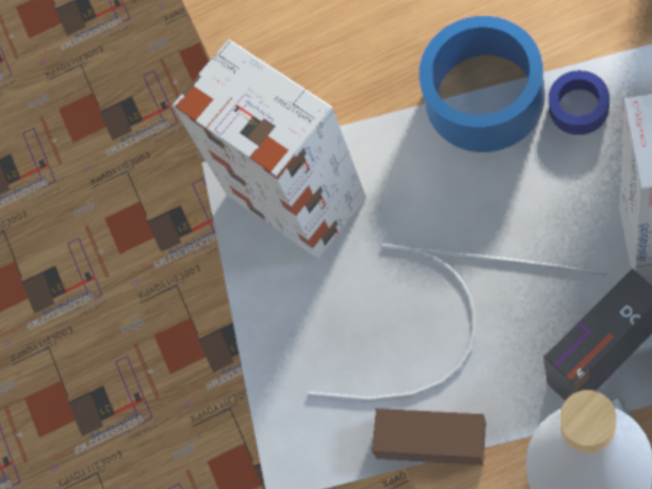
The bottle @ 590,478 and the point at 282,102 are three hundred forty-nine millimetres apart.
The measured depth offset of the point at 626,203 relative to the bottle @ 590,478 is two hundred twenty-one millimetres.
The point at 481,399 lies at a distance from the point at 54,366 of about nine hundred fifty-six millimetres.
